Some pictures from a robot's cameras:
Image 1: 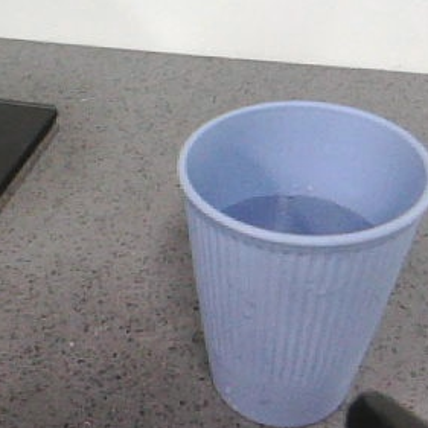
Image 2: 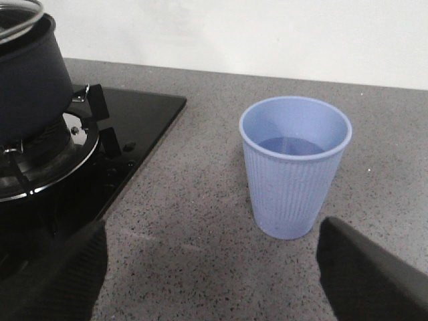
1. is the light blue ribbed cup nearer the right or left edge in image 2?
Right.
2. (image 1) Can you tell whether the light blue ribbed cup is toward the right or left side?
Right.
